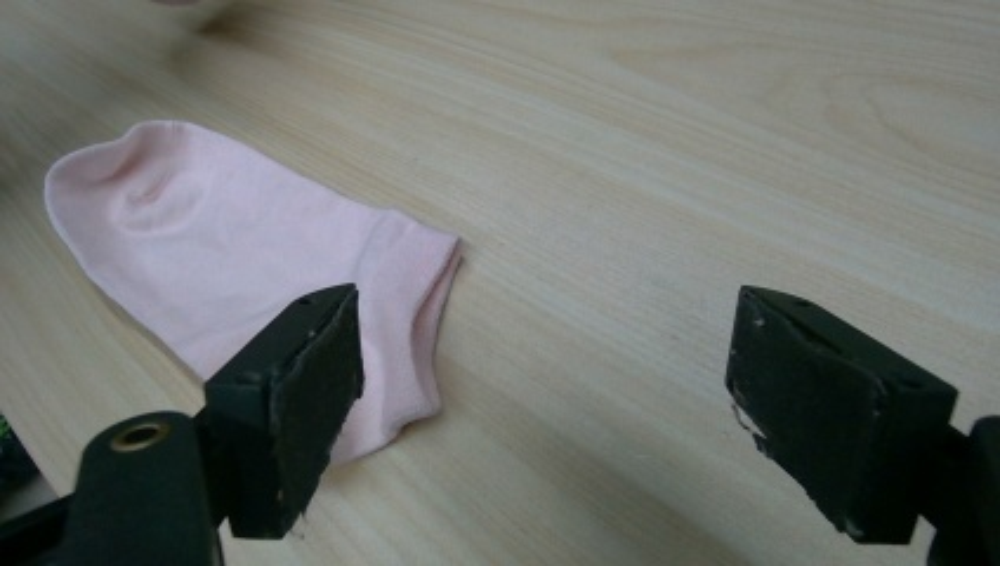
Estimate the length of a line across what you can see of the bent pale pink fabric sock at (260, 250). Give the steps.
Physical span ≈ 8.4 cm
Opposite edges: (205, 379), (294, 173)
Span in pixels = sqrt((294 - 205)^2 + (379 - 173)^2) = 224 px
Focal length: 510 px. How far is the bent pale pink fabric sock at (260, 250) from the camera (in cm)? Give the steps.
Depth = focal length * physical span / span in pixels = 510 * 8.4 / 224 = 19.1 cm
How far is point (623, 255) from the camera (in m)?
0.162
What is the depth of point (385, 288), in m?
0.166
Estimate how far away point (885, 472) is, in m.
0.064
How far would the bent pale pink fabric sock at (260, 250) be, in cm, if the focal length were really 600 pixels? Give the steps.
Depth = focal length * physical span / span in pixels = 600 * 8.4 / 224 = 22.5 cm
